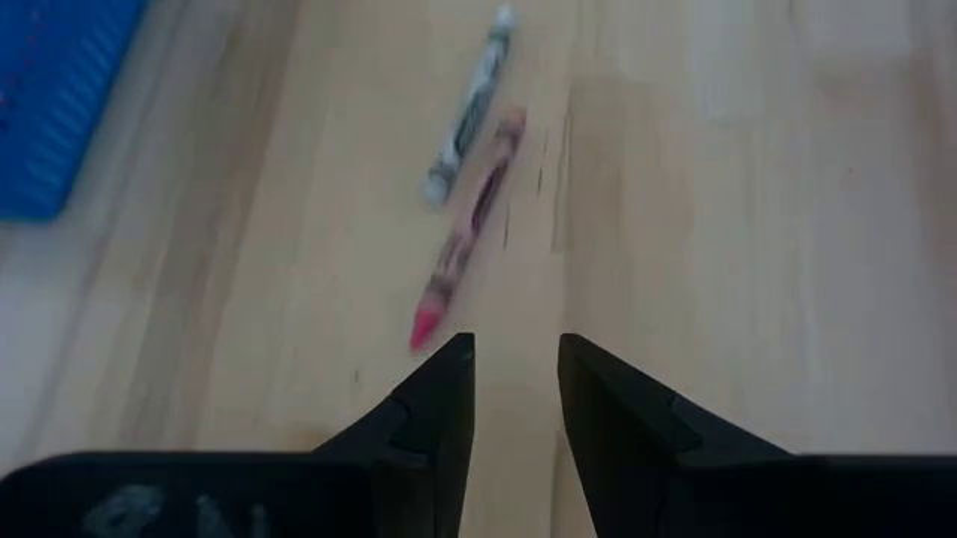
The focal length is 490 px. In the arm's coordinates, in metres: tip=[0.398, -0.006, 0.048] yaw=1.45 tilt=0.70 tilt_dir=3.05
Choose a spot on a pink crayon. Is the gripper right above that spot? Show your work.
Pink crayon: at (467, 226)
Going straight down, the gripper lands at: (517, 385)
Offset right in the image ≈ -0.016 m
Offset up in the image ≈ 0.054 m
Image right, in the arm's axes = (cos(yaw), sin(yaw)) = (cos(1.45), sin(1.45)) = (0.121, 0.993)
Image up, in the arm's axes = (-sin(yaw), cos(yaw)) = (-0.993, 0.121)
Move = offset right × image right + offset up × image up = -0.016 × (0.121, 0.993) + 0.054 × (-0.993, 0.121) = (-0.056, -0.009) m
Target = tip + move = (0.398, -0.006) + (-0.056, -0.009) = (0.342, -0.015) m
Length of the move = √((-0.056)² + (-0.009)²) = 0.057 m
Lined up (within 0.02 m)? 0.057 ≥ 0.02, so no
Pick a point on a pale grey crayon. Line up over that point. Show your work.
Pale grey crayon: at (474, 112)
Going straight down, the gripper lands at: (517, 385)
Offset right in the image ≈ -0.014 m
Offset up in the image ≈ 0.096 m
Image right, in the arm's axes = (cos(yaw), sin(yaw)) = (cos(1.45), sin(1.45)) = (0.121, 0.993)
Image up, in the arm's axes = (-sin(yaw), cos(yaw)) = (-0.993, 0.121)
Move = offset right × image right + offset up × image up = -0.014 × (0.121, 0.993) + 0.096 × (-0.993, 0.121) = (-0.097, -0.002) m
Target = tip + move = (0.398, -0.006) + (-0.097, -0.002) = (0.301, -0.008) m
Length of the move = √((-0.097)² + (-0.002)²) = 0.097 m
Already lined up (within 0.02 m)? 0.097 ≥ 0.02, so no
